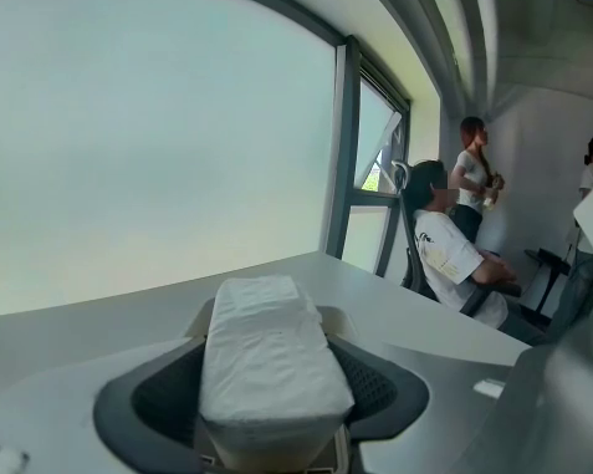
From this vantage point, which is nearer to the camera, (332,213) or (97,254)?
(97,254)

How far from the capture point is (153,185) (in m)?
0.458

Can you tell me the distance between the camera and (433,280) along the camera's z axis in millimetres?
736

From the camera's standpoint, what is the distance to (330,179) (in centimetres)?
99.9

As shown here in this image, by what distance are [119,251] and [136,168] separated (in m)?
0.264

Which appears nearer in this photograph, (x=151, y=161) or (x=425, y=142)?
(x=151, y=161)

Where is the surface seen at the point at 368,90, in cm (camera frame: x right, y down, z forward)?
(55.0, -105.3, 114.9)

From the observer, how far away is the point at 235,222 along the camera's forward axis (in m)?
0.702

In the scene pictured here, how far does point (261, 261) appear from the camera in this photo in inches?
33.63

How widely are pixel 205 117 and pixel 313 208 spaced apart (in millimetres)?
661

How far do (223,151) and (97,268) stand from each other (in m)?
0.571

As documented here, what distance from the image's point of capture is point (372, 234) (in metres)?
1.580

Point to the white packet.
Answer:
(264, 387)

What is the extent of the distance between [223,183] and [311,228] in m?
0.545

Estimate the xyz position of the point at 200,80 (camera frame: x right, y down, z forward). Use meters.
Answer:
(-0.290, -0.521, 0.459)

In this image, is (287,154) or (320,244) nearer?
(287,154)

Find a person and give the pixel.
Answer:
(446, 261)

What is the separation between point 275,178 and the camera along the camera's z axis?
0.778m

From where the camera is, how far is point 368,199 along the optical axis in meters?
1.251
